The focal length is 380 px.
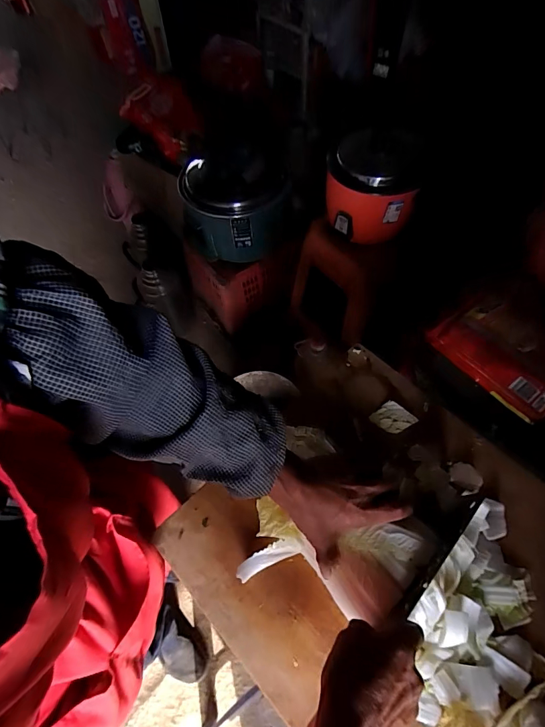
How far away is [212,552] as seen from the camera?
44.0 cm

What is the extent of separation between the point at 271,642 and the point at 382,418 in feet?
0.96

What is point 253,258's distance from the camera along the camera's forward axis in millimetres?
1303

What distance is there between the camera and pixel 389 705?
0.28 m

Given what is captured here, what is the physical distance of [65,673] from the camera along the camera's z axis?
1.092 feet

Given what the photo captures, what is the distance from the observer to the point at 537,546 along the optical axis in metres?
0.43

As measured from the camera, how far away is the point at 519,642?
0.38 meters

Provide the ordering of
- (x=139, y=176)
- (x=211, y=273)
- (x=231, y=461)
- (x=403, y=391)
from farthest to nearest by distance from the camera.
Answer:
(x=139, y=176) > (x=211, y=273) > (x=403, y=391) > (x=231, y=461)

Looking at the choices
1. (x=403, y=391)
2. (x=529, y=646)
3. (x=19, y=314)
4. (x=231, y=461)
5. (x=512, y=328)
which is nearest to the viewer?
(x=19, y=314)

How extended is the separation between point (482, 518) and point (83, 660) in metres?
0.43

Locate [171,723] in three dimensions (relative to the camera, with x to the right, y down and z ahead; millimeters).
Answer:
(-267, 949, 984)

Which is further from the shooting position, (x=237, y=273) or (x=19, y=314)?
(x=237, y=273)

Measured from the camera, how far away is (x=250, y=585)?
42.2 cm

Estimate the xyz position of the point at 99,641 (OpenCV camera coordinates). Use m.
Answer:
(-0.165, 0.265, 0.357)

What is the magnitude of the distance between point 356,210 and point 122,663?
0.99 meters

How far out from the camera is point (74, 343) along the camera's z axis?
248mm

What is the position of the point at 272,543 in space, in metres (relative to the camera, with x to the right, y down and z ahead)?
(0.000, 0.205, 0.426)

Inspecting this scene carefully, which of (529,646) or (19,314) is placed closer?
(19,314)

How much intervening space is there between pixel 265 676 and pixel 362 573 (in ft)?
0.47

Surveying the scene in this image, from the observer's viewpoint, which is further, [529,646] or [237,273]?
[237,273]

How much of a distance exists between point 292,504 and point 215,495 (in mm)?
144

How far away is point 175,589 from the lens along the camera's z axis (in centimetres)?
110.5

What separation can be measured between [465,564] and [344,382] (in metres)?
0.27
